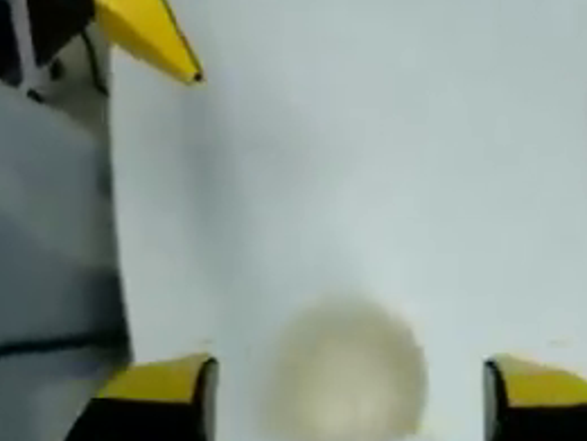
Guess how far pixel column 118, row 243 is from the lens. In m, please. 0.329 metres or so.
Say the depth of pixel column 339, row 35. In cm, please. Depth: 37.0 centimetres.
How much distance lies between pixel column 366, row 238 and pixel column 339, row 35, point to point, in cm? About 17.5 centimetres, straight-line.
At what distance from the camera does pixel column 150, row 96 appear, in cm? About 37.2 centimetres from the camera.
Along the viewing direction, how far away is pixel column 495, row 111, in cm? That's 32.7 centimetres.
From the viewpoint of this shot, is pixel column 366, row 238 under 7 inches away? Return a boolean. false
